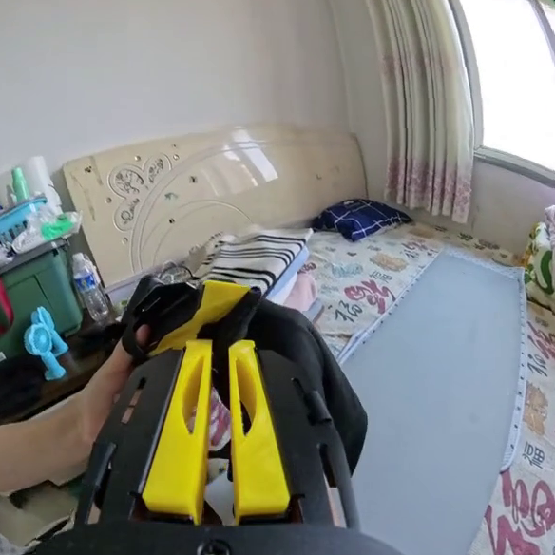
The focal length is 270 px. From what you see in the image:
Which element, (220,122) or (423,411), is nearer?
(423,411)

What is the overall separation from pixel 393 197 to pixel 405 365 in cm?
234.4

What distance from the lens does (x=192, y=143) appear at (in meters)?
1.76

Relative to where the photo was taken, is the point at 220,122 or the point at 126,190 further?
the point at 220,122

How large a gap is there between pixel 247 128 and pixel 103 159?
45.08 inches

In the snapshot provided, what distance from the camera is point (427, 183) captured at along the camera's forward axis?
8.021 feet

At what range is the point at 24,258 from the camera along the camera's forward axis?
2.738 feet

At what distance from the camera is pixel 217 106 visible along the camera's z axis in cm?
187.3

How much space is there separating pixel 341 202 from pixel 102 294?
2.34 meters

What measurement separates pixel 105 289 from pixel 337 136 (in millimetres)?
2678

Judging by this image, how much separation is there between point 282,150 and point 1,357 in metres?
2.50

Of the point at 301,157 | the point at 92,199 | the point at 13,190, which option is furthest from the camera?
the point at 301,157

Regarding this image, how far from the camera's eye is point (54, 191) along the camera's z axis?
119.9 cm

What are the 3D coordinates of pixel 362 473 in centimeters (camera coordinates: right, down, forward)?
(25.6, 49.2, 57.0)

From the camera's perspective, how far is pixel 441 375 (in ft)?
2.87

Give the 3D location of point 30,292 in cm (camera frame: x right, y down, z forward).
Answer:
(-111.5, -0.7, 88.9)

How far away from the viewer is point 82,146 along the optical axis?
1.32m

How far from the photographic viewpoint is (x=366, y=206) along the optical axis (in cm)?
263.1

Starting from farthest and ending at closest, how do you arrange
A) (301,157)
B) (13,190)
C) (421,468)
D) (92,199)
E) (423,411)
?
(301,157), (92,199), (13,190), (423,411), (421,468)

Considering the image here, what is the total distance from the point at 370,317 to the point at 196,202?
1.33 meters

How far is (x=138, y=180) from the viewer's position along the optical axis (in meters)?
1.54

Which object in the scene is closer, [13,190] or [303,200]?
[13,190]

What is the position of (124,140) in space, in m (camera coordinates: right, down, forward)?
(-0.923, -0.961, 1.484)
